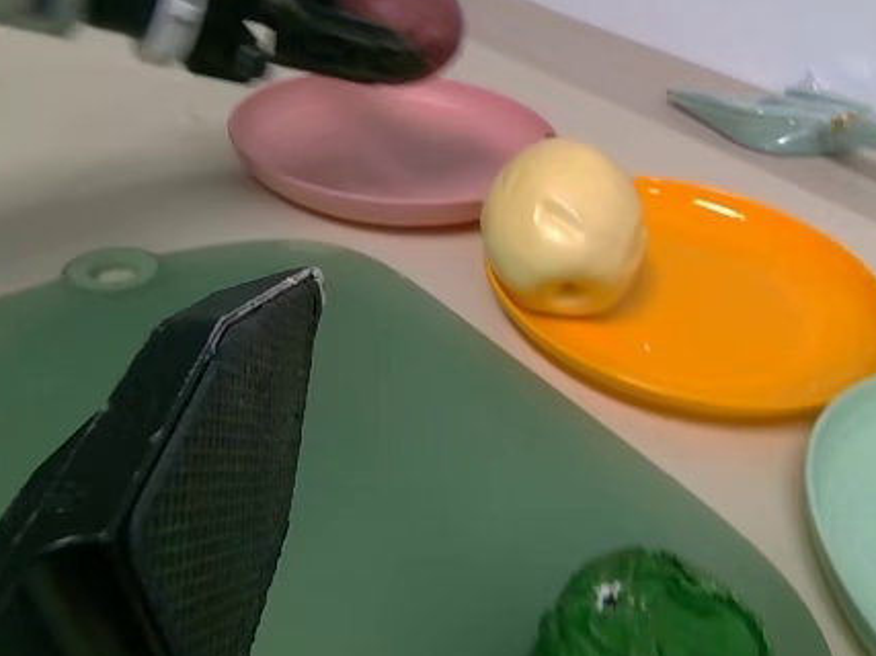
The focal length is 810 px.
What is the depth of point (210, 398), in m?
0.068
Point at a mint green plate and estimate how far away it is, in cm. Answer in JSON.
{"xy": [866, 544], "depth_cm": 26.3}
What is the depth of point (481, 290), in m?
0.381
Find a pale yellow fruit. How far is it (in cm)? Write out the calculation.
Location: (565, 232)
Edge pixels: (565, 140), (565, 314)
Size in pixels = 314 − 140 = 174 px
Physical size ≈ 7.8 cm
Distance from the camera = focal length × physical size ÷ size in pixels = 810 × 7.8 ÷ 174 = 36.3 cm
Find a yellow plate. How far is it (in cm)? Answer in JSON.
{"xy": [751, 318], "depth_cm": 38.6}
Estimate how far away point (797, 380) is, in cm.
34.2
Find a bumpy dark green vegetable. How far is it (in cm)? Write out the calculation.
Location: (647, 646)
Edge pixels: (538, 641), (766, 641)
Size in pixels = 766 − 538 = 228 px
Physical size ≈ 5.3 cm
Distance from the camera = focal length × physical size ÷ size in pixels = 810 × 5.3 ÷ 228 = 18.8 cm
